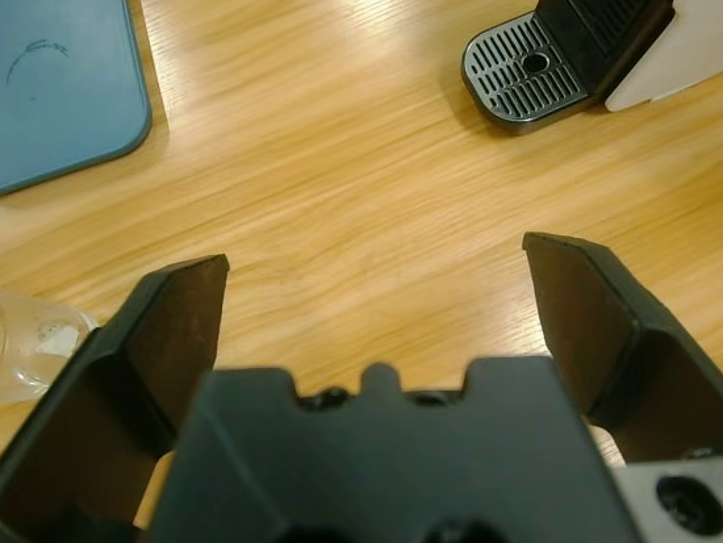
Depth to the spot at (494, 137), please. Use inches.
12.4 inches
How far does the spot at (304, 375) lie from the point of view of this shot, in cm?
28.2 centimeters
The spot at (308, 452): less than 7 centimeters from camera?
yes
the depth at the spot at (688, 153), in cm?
30.3 centimeters
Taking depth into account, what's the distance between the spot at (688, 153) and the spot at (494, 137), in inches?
6.0 inches
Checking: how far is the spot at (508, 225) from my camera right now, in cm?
29.8 centimeters
